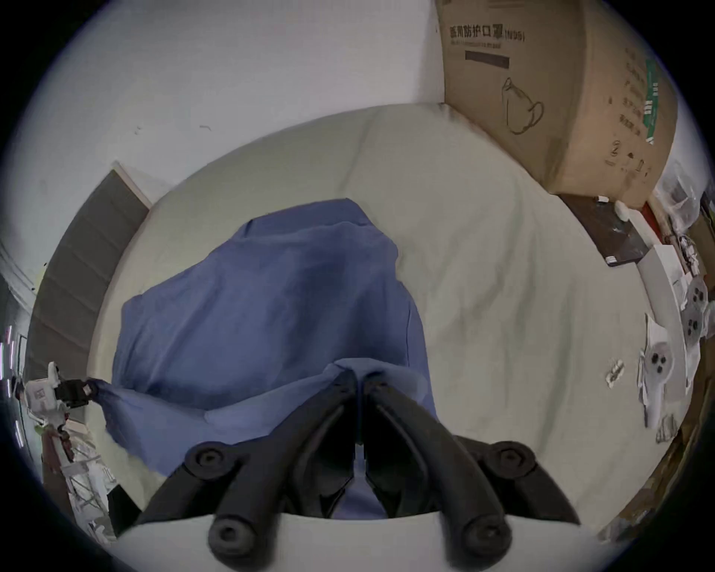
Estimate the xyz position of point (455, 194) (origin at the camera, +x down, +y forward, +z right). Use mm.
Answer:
(-137, 275, 146)

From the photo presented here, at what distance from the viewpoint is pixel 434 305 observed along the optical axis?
0.204m

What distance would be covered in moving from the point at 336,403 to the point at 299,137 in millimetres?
675

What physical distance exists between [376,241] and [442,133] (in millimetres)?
374

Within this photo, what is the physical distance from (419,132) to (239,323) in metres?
0.524

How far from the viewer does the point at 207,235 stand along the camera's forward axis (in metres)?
0.354

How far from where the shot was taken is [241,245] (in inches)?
11.26

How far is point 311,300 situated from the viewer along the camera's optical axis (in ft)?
0.768

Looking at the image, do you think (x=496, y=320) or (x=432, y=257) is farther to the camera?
(x=432, y=257)

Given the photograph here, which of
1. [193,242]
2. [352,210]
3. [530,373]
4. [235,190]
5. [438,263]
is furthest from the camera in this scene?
[235,190]

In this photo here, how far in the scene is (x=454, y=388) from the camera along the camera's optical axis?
162mm

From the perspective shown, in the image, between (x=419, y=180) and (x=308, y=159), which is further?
(x=308, y=159)

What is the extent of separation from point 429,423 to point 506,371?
15.4 centimetres

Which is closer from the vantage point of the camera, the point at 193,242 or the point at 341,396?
the point at 341,396

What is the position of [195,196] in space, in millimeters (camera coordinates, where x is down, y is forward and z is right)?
(-287, 502, -515)

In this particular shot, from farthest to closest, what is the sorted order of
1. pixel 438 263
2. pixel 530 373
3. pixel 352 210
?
pixel 352 210 → pixel 438 263 → pixel 530 373

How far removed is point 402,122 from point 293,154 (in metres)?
0.294

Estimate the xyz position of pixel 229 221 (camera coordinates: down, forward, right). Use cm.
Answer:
(-12.7, 35.5, -25.1)

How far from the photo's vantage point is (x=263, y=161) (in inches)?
18.70

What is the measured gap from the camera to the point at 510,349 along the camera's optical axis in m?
0.166

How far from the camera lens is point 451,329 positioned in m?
0.189

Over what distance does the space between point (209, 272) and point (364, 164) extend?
0.326 metres

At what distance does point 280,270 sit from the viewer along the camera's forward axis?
257 millimetres
